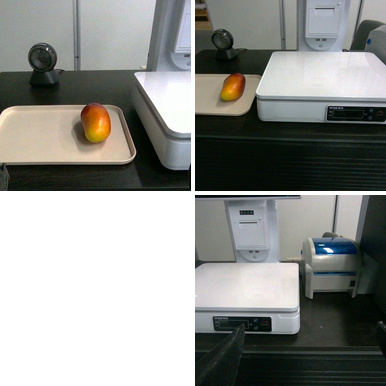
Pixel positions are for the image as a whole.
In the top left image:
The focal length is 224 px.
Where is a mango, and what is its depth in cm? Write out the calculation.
Location: (96, 122)
Edges: (83, 126), (110, 119)
Apparent span = sqrt((110 - 83)^2 + (126 - 119)^2) = 28 px
Physical span: about 5.8 cm
Distance = focal length * physical span / apparent span = 224 * 5.8 / 28 = 46.4 cm
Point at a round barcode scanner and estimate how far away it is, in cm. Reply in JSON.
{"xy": [43, 64], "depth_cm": 71.7}
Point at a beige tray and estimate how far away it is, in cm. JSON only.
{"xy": [39, 140], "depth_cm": 47.8}
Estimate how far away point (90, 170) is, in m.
0.404
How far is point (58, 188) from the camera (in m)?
0.372
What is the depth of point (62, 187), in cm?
37.3
